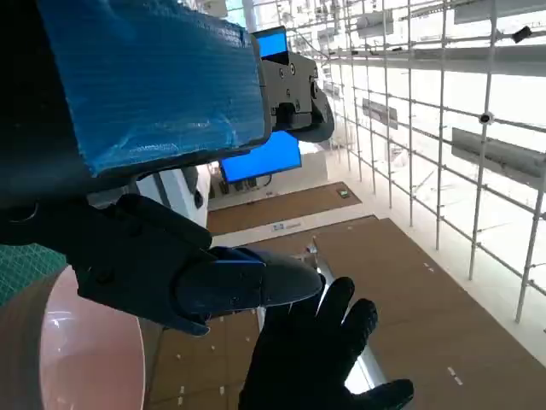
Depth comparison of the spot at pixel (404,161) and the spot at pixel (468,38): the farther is the spot at pixel (404,161).
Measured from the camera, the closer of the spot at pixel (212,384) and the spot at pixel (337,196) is the spot at pixel (212,384).
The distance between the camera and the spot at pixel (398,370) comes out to 2.18 m.
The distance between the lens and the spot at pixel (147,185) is 1.11 m.
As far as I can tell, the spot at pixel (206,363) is 2.33 m from the camera.
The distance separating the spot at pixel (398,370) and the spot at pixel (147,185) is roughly 2.00 m.
